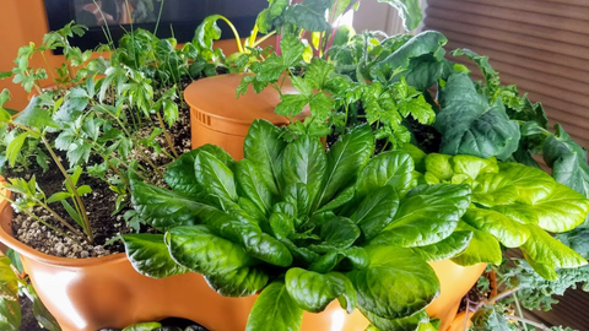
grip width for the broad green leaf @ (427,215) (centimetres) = 6.4
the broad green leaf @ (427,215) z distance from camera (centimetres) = 64.4
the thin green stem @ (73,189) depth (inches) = 28.3
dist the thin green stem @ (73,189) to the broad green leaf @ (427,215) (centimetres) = 42.9
